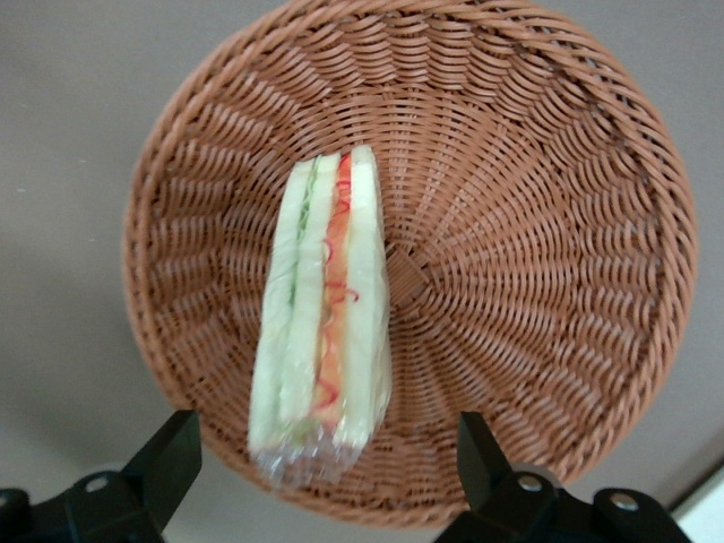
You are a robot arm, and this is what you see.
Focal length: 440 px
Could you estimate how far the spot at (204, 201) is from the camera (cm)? The depth is 25.2 cm.
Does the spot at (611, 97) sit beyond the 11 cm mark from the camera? Yep
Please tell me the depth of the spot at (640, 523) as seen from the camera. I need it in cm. It's roughly 8.9 cm from the lens.
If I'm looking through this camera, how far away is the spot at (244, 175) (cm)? Maybe 25.9 cm.
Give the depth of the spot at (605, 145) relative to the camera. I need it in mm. Close to 211 mm.
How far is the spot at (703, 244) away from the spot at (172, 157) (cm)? Roughly 30.8 cm in a straight line.
